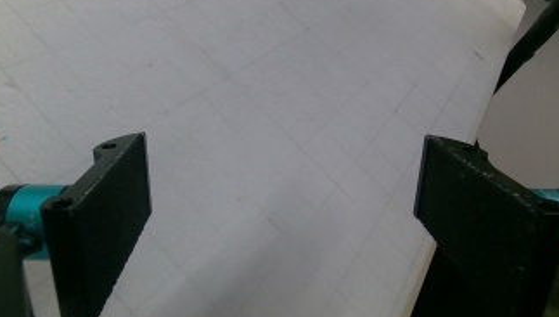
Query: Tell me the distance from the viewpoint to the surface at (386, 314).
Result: The surface at (386, 314) sits about 15.2 centimetres away.
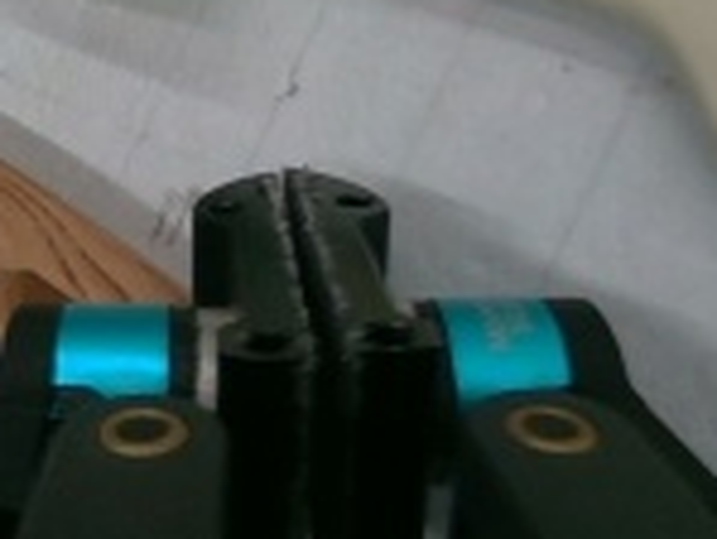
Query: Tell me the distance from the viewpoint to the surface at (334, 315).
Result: The surface at (334, 315) sits about 7.5 centimetres away.
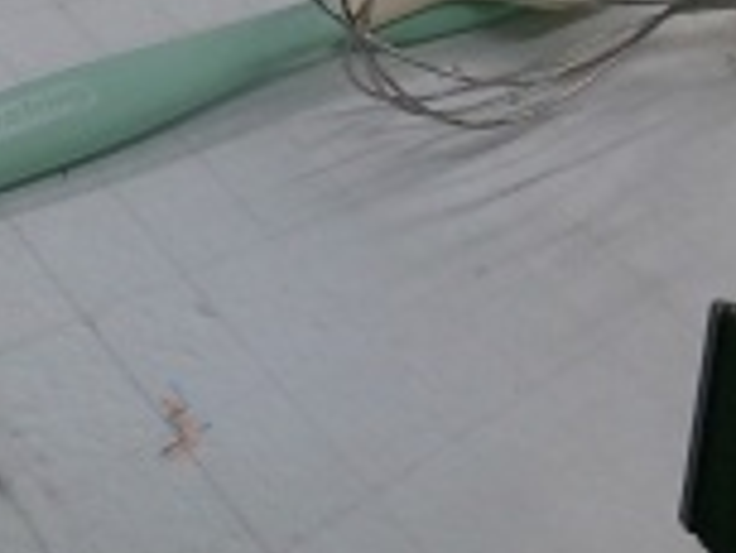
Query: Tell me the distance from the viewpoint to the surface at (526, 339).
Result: The surface at (526, 339) sits about 18.5 centimetres away.
